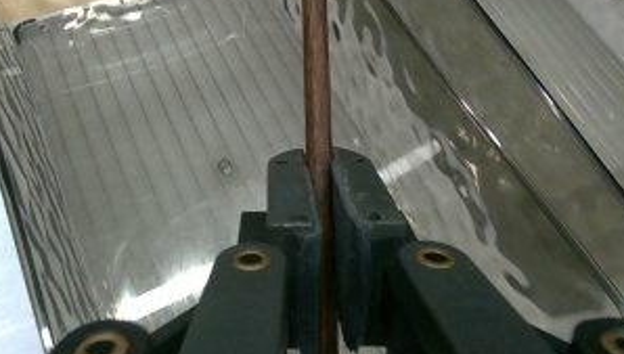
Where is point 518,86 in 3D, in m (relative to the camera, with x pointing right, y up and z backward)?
(0.081, 0.036, -0.183)

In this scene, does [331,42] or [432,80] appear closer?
[432,80]

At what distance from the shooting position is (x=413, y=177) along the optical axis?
0.21 metres

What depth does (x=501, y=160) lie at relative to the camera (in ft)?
0.53

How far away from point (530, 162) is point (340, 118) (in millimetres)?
94

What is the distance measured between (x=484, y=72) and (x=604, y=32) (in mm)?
160

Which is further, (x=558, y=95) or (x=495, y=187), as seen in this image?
(x=558, y=95)

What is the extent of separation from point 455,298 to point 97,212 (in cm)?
18.0

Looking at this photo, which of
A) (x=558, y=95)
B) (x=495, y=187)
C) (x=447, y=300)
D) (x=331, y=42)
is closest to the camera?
(x=447, y=300)

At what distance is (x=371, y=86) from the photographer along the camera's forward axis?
0.21m

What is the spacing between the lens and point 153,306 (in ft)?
0.62

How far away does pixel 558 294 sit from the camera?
16.4cm

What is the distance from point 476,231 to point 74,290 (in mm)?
156

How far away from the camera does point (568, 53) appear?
0.962ft

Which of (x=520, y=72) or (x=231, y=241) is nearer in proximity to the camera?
(x=520, y=72)

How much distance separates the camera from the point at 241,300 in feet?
0.20

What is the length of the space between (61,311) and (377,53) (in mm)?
156

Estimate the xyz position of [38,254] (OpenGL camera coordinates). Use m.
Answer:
(-0.080, -0.023, -0.129)

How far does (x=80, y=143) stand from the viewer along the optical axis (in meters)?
0.21

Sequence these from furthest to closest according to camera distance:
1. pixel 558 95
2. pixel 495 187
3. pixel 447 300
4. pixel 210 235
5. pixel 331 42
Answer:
pixel 558 95
pixel 331 42
pixel 210 235
pixel 495 187
pixel 447 300

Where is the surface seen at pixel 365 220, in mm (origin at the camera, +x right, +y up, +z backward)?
(9, -7, -78)

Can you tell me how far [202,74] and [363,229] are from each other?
0.19 meters

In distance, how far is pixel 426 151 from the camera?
0.20 metres
